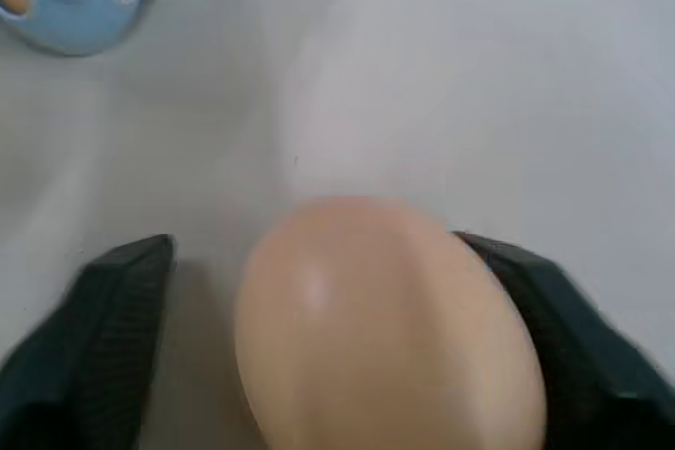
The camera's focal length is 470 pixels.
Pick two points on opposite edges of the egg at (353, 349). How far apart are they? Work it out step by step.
True size ~ 4.4 cm
Opposite edges: (236, 349), (533, 349)
Size in pixels = 533 - 236 = 297 px
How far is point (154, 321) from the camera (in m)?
0.08
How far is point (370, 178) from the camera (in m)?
0.12
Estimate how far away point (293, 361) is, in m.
0.07
